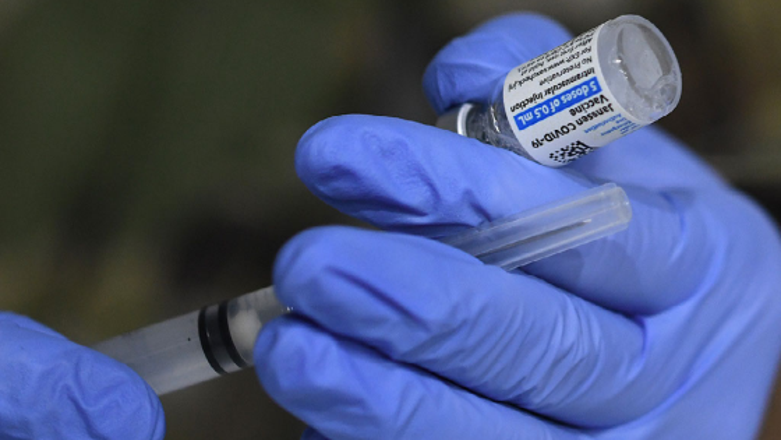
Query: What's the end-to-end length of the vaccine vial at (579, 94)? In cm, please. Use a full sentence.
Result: Judging from the image, the vaccine vial at (579, 94) is about 3.3 centimeters long.
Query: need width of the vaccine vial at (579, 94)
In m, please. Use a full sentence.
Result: The vaccine vial at (579, 94) has a width of 0.015 meters.
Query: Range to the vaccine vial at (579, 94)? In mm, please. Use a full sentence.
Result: Looking through the camera, the vaccine vial at (579, 94) is about 87 millimeters away.
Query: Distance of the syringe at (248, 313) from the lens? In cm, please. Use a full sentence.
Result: The distance between the lens and the syringe at (248, 313) is 10.7 centimeters.
